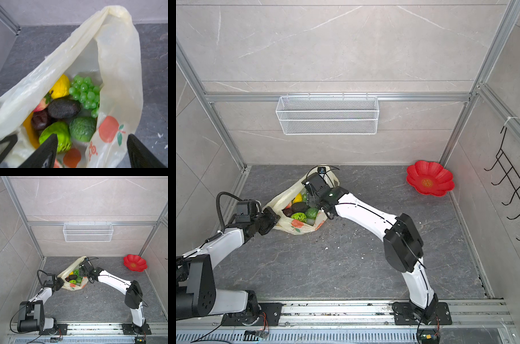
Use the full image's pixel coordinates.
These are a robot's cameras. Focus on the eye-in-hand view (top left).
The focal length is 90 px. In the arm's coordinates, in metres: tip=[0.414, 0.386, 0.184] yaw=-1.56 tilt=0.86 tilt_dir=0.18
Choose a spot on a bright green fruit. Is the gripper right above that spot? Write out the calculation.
Bright green fruit: pixel (64, 138)
Where the gripper would land: (100, 131)
Offset right in the picture: about -0.084 m
Offset up in the picture: about -0.015 m
Picture right, in the arm's axes = (cos(yaw), sin(yaw)) = (cos(-1.56), sin(-1.56)) = (0.011, -1.000)
Picture up, in the arm's axes = (-sin(yaw), cos(yaw)) = (1.000, 0.011)
Move = offset right * picture right + offset up * picture up = -0.084 * (0.011, -1.000) + (-0.015) * (1.000, 0.011) = (-0.016, 0.084) m
New position = tip + move = (0.414, 0.386) + (-0.016, 0.084) = (0.398, 0.470) m
Distance to move = sqrt((-0.016)^2 + 0.084^2) = 0.086 m
Lined up (within 0.02 m)? 0.086 >= 0.02, so no
